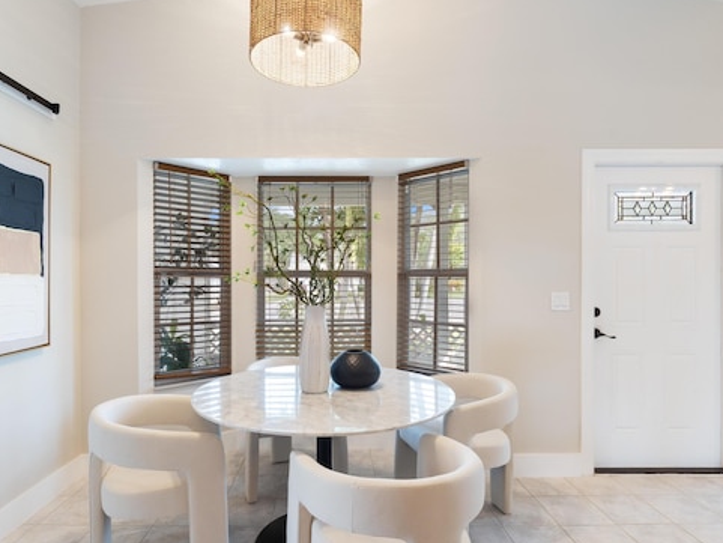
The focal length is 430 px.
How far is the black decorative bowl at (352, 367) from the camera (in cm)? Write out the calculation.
Edge pixels: (329, 369), (381, 369)
Physical size: about 24.5 cm
Apparent size = 381 - 329 = 52 px
Depth = focal length * physical size / apparent size = 430 * 24.5 / 52 = 202.6 cm
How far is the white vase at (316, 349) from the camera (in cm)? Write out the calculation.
Edge pixels: (314, 305), (314, 394)
Physical size: about 40.4 cm
Apparent size = 394 - 305 = 89 px
Depth = focal length * physical size / apparent size = 430 * 40.4 / 89 = 195.2 cm
